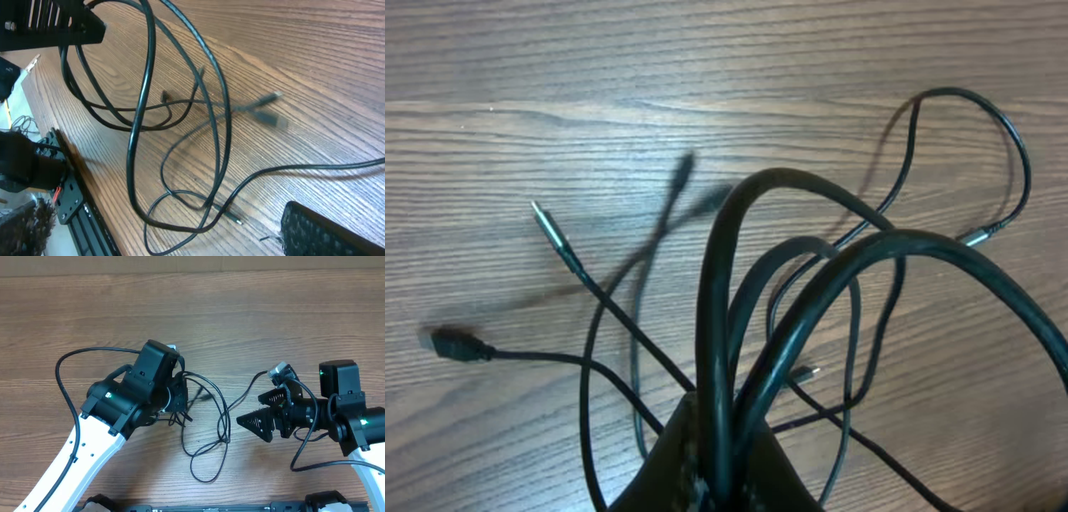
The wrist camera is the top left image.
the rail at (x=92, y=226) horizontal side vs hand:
left
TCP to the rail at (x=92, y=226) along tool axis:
8 inches
